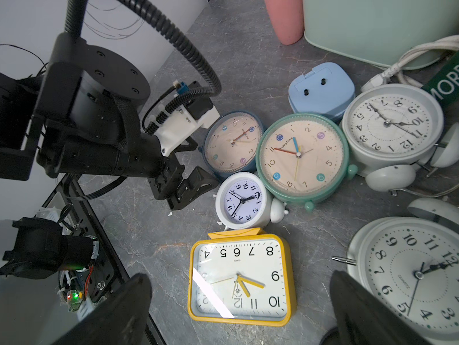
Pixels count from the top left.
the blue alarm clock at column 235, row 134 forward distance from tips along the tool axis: 29 cm
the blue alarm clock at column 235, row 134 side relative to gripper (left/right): Left
